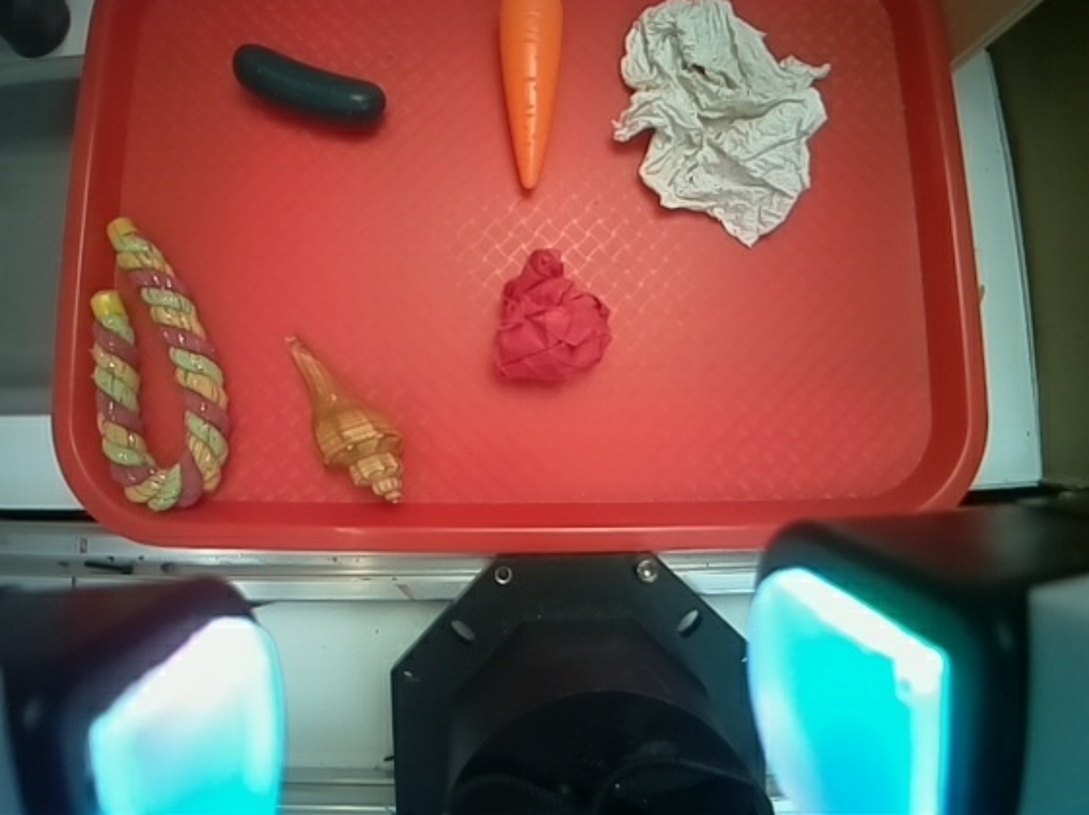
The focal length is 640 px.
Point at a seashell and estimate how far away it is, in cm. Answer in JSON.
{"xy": [348, 422], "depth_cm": 24.6}
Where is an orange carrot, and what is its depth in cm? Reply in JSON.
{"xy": [528, 59], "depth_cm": 26.8}
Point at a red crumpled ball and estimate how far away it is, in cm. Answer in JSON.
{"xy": [554, 319], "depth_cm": 23.7}
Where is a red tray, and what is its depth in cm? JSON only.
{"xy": [825, 406], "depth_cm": 27.5}
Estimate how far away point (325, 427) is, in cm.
24.9
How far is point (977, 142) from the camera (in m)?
0.291
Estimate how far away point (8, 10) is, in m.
0.264
